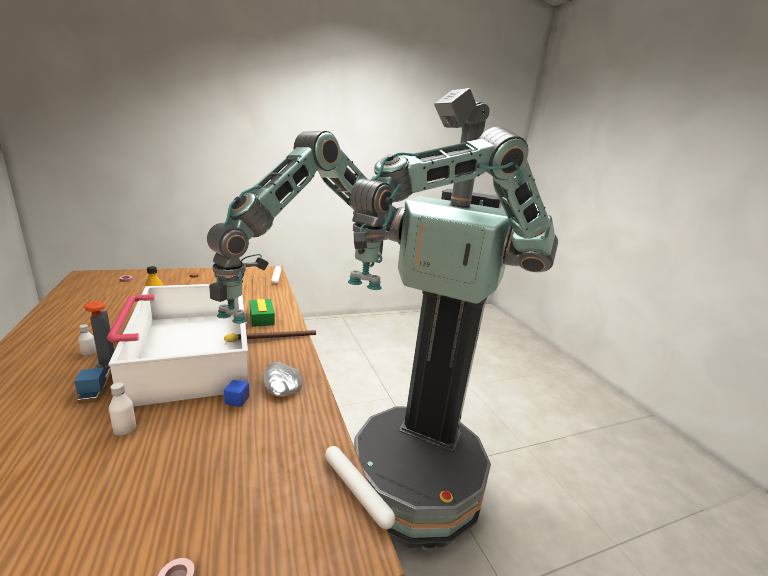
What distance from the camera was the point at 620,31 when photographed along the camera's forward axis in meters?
2.482

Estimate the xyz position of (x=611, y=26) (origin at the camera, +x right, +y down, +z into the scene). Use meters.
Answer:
(1.499, -1.723, 2.538)

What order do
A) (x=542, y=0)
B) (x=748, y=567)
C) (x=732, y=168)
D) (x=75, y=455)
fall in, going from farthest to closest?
(x=542, y=0) > (x=732, y=168) > (x=748, y=567) > (x=75, y=455)

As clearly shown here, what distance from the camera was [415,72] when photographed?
2.761 m

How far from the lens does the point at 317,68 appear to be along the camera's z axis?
2531 millimetres

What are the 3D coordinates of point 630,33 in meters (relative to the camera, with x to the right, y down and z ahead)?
(1.551, -1.601, 2.422)

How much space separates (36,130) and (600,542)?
345.7 cm

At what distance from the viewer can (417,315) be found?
11.226 ft

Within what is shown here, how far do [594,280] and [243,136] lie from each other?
260.5 cm

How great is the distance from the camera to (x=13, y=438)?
0.824 meters

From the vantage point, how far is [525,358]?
2897 millimetres

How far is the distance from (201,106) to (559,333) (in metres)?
3.003

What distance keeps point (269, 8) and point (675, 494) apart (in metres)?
3.413

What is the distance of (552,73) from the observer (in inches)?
118.44

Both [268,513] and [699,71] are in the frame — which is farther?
[699,71]

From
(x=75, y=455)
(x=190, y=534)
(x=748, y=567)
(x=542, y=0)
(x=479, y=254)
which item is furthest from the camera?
(x=542, y=0)

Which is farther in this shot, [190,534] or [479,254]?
[479,254]

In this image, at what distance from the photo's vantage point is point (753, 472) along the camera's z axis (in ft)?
6.362

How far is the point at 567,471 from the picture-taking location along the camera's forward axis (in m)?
1.897

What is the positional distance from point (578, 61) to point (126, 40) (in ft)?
9.590

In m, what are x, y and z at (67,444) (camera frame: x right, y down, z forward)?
(-0.677, 0.335, 0.824)

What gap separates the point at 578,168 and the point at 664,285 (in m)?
1.039

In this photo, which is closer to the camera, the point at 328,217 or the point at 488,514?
the point at 488,514
